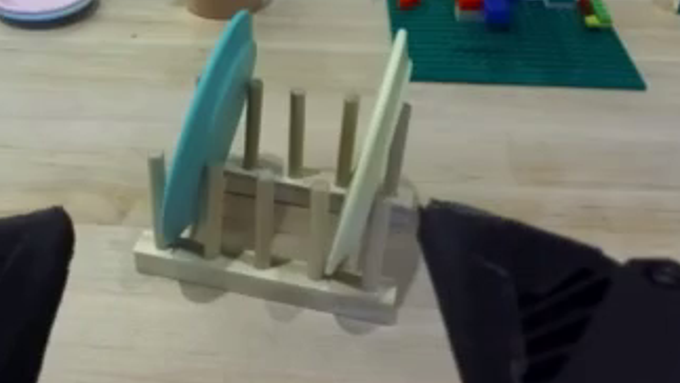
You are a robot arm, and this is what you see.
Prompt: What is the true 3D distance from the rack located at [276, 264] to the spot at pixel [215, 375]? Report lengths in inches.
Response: 2.4

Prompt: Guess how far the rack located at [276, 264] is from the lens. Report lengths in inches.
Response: 14.5

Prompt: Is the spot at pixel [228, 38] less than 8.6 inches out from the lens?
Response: no

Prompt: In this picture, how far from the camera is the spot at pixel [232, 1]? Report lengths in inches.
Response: 21.8

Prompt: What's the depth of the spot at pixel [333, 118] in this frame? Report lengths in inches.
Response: 18.9

